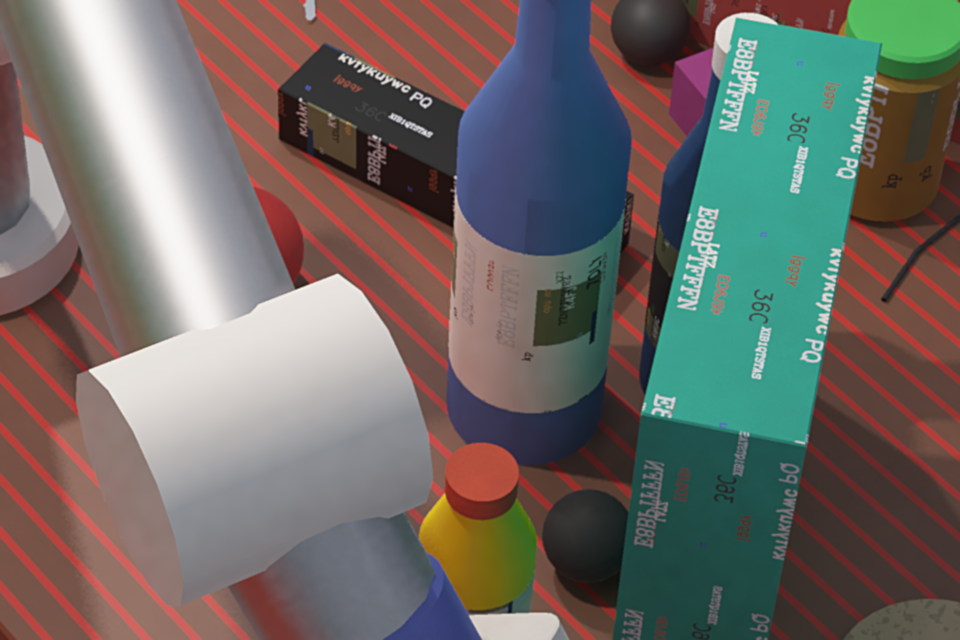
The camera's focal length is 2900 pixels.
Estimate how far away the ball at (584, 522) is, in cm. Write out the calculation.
Real size ≈ 4.2 cm
Edges: (578, 580), (589, 489)
Size in pixels = √((589 - 578)² + (580 - 489)²) = 92 px
Depth = focal length × real size / size in pixels = 2900 × 4.2 / 92 = 132.4 cm
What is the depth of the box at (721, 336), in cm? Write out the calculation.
Real size ≈ 6.1 cm
Edges: (662, 325), (823, 355)
Size in pixels = √((823 - 662)² + (355 - 325)²) = 164 px
Depth = focal length × real size / size in pixels = 2900 × 6.1 / 164 = 107.9 cm
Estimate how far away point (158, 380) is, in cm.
88.8
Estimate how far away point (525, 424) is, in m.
1.36
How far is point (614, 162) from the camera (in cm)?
125.1
